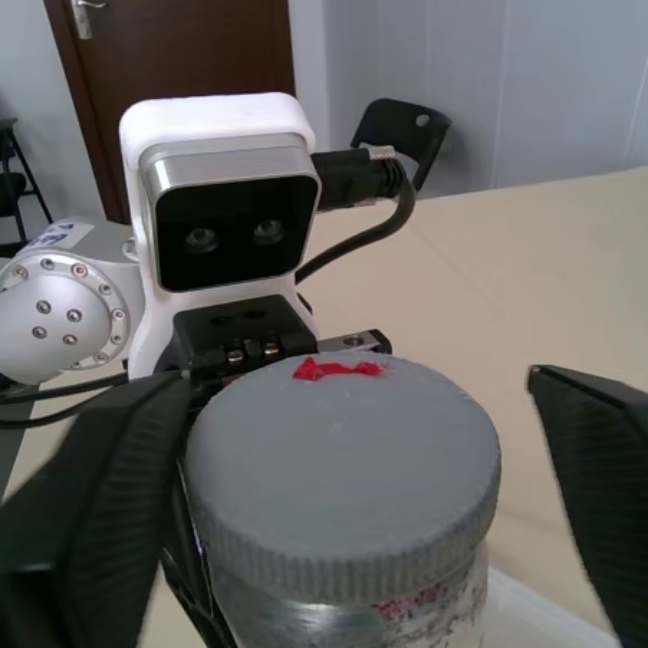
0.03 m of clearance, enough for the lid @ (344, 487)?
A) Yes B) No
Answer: B
